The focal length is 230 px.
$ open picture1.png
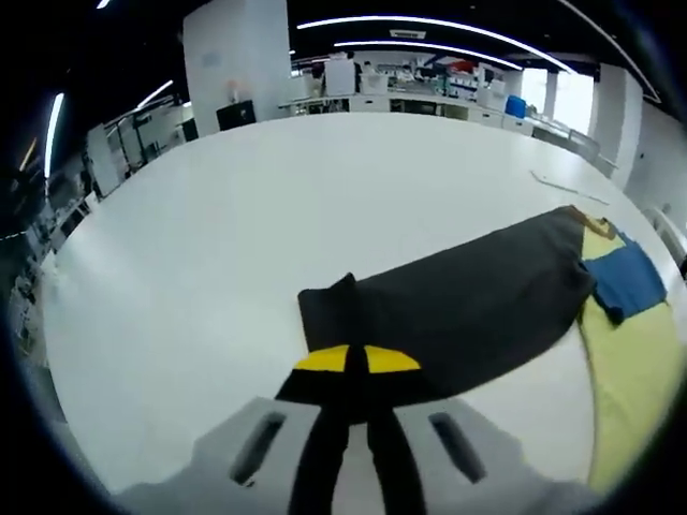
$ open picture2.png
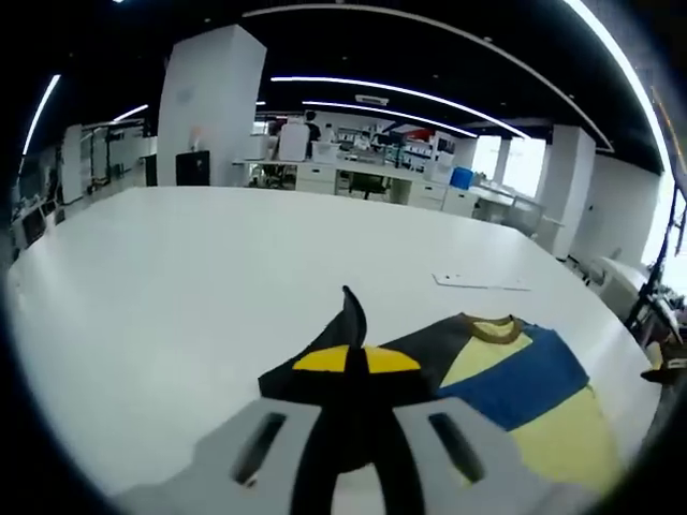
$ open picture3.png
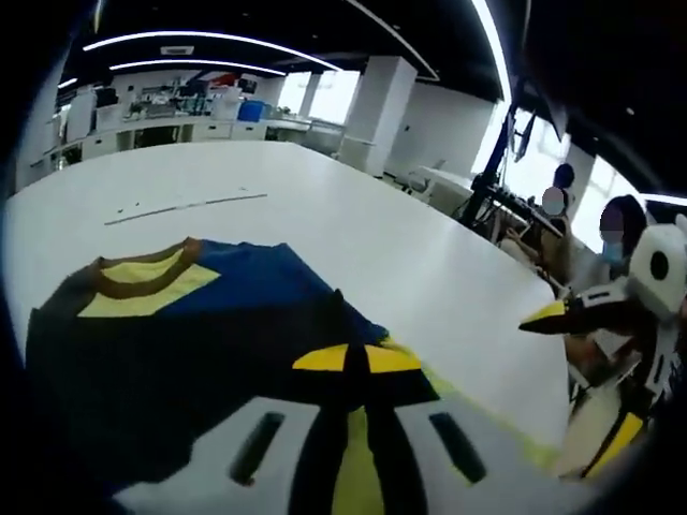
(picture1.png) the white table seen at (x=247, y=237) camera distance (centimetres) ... 24
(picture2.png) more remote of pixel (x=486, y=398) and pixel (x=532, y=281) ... pixel (x=532, y=281)
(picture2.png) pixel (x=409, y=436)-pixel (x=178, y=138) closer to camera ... pixel (x=409, y=436)
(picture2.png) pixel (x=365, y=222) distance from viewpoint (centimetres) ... 71
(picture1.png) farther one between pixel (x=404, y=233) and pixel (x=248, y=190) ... pixel (x=248, y=190)
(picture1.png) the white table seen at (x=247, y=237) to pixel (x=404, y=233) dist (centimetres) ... 17
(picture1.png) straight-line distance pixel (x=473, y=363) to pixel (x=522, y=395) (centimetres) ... 5
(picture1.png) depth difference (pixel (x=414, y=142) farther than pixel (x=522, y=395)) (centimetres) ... 37
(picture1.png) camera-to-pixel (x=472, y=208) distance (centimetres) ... 25
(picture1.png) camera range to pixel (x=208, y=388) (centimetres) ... 11
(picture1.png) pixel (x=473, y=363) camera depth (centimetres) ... 12
